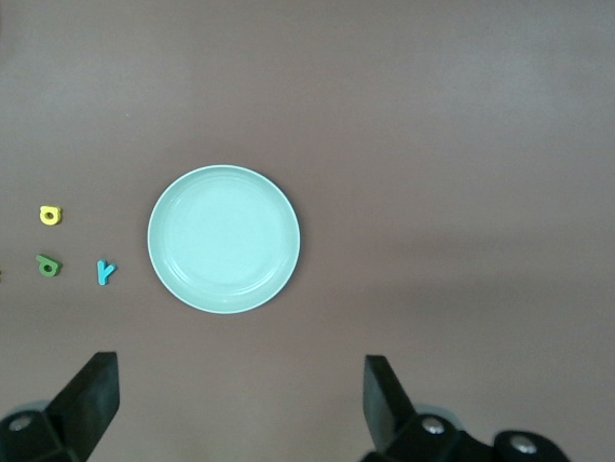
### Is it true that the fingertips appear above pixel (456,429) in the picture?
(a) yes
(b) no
(a) yes

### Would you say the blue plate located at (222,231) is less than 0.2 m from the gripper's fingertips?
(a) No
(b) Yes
(a) No

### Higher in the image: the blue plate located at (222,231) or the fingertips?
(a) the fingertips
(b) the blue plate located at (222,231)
(b) the blue plate located at (222,231)

